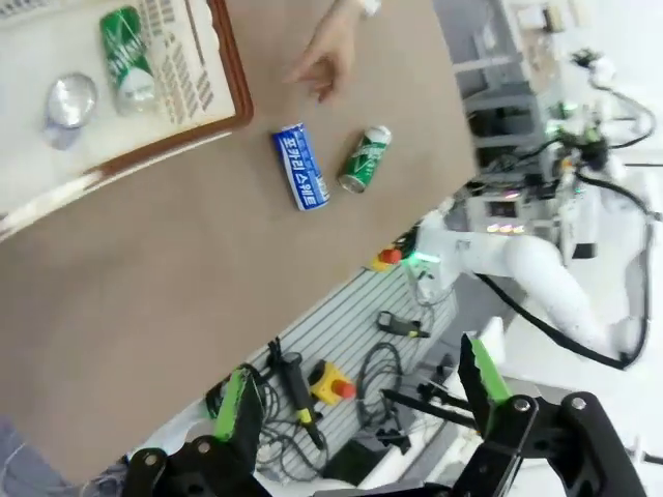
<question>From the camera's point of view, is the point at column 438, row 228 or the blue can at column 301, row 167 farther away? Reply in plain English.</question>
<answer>The point at column 438, row 228 is further.</answer>
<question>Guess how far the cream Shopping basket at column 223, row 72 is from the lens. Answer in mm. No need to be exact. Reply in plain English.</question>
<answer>About 296 millimetres.</answer>
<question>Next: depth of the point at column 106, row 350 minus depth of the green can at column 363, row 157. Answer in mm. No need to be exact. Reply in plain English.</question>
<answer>Something like -228 millimetres.</answer>
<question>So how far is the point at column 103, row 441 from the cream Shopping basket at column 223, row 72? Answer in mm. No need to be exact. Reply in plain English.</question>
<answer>About 494 millimetres, straight-line.</answer>
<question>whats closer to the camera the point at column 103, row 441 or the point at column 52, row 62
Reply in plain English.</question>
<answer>The point at column 52, row 62 is in front.</answer>
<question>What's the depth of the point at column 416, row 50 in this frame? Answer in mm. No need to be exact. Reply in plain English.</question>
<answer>Roughly 805 millimetres.</answer>
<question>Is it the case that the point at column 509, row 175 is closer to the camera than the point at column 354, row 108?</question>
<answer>No</answer>
